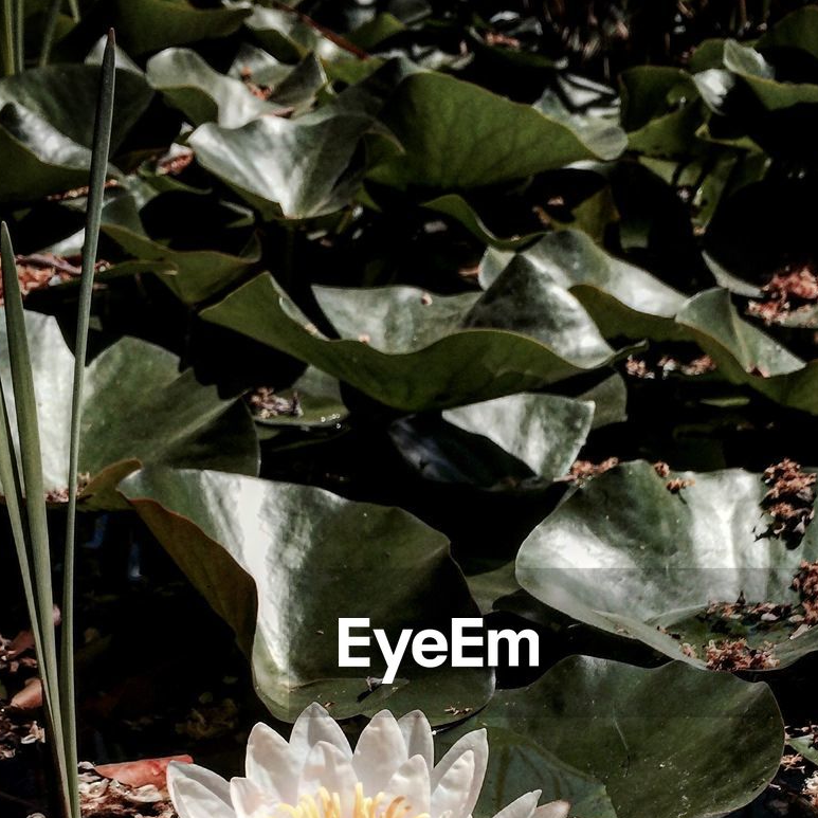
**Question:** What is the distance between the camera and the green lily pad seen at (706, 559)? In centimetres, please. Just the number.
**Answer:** 64.8

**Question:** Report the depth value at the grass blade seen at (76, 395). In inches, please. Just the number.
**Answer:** 19.8

